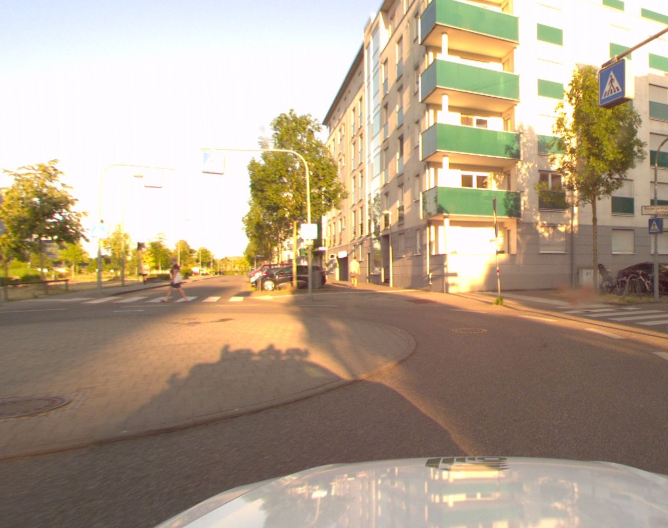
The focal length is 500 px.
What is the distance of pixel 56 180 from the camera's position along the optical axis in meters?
30.1

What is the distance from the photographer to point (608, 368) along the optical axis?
670 centimetres

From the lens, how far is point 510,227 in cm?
2356

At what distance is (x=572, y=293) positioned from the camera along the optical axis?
20.0 m

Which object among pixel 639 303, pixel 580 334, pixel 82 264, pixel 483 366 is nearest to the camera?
pixel 483 366

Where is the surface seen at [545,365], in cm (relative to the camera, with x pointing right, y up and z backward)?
(326, -155, -711)

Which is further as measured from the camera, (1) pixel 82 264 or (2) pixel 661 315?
(1) pixel 82 264

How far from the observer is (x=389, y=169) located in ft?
103

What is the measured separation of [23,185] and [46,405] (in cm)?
2596

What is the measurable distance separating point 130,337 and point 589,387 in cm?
943

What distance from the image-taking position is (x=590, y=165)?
52.4 feet

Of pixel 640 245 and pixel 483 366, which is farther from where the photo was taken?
pixel 640 245

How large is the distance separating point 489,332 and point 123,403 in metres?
7.38

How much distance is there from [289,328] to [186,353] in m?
3.37

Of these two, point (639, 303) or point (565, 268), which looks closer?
point (639, 303)

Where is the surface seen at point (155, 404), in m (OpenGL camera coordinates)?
(-1.87, -1.55, -6.23)

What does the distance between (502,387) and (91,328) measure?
10.9 meters

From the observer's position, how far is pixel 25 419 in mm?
5902

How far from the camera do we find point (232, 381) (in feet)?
23.4

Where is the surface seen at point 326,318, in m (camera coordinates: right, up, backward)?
(-0.07, -1.56, -15.07)

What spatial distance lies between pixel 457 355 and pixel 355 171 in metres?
34.5

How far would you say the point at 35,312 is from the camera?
19344 mm

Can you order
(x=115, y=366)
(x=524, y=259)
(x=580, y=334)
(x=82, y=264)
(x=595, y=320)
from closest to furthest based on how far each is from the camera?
(x=115, y=366)
(x=580, y=334)
(x=595, y=320)
(x=524, y=259)
(x=82, y=264)
